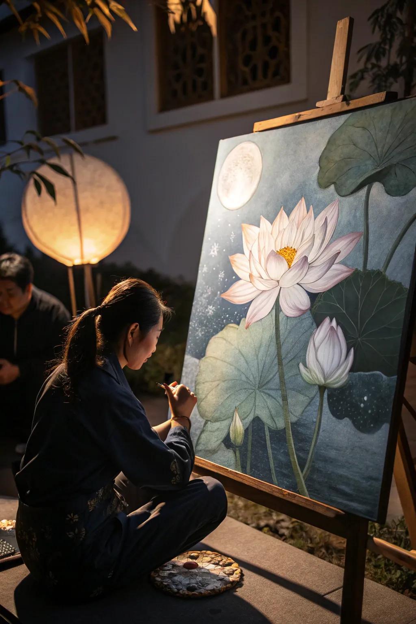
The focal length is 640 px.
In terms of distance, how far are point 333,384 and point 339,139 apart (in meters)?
0.74

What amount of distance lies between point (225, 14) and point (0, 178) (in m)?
3.60

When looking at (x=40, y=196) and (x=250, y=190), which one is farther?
(x=40, y=196)

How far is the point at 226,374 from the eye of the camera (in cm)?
212

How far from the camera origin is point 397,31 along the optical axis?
123 inches

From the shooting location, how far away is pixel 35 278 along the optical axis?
7.33m

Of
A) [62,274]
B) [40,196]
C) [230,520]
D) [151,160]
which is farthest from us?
[62,274]

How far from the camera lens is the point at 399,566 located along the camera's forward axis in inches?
93.1

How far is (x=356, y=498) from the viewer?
1.66 m

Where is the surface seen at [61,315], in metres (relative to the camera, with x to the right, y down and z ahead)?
(-0.81, 0.02, 3.52)

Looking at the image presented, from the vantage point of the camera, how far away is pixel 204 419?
2158 mm

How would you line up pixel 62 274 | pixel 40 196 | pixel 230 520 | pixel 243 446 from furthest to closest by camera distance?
pixel 62 274, pixel 40 196, pixel 230 520, pixel 243 446

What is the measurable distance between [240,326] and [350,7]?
223 cm

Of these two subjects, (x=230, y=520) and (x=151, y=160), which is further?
(x=151, y=160)

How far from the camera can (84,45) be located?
568 cm

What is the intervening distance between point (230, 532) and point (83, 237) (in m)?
1.79

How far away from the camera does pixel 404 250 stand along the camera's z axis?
169cm

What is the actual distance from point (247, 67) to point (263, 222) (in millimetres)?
2570

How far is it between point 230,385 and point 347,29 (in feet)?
3.98

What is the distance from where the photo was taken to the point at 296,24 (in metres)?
3.75

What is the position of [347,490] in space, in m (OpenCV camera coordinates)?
(0.37, 0.47, 1.69)

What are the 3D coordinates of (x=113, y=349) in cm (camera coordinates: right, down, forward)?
(-28, 11, 188)

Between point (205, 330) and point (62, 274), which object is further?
point (62, 274)
